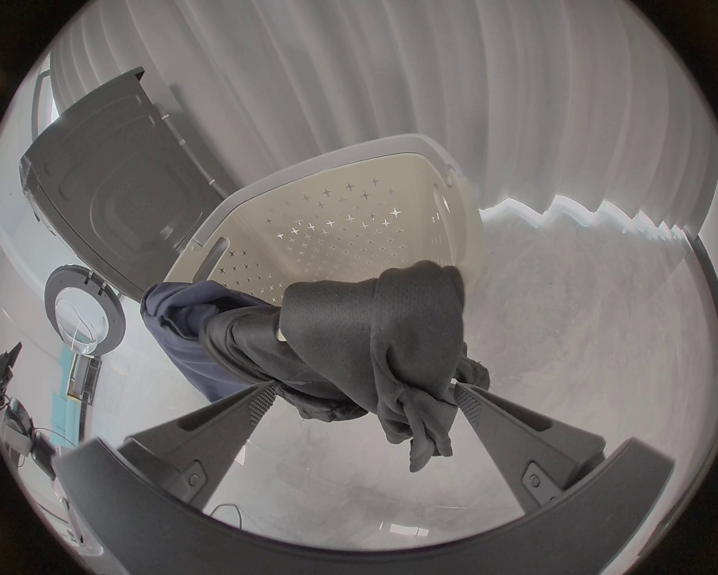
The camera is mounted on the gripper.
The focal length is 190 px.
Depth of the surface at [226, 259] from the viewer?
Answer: roughly 31.7cm
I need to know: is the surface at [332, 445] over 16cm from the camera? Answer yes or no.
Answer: yes
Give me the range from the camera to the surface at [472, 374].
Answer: roughly 11.7cm
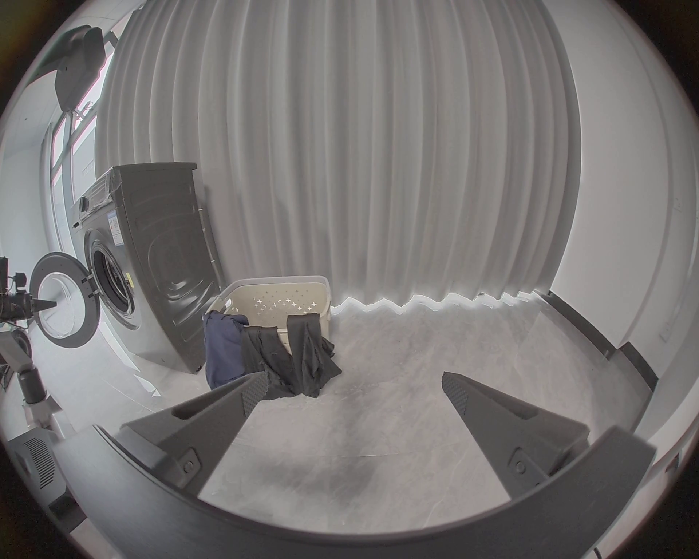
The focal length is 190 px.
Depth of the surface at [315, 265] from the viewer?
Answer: roughly 99.1cm
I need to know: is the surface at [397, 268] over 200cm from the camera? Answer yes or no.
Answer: no
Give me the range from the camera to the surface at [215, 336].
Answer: roughly 43.5cm
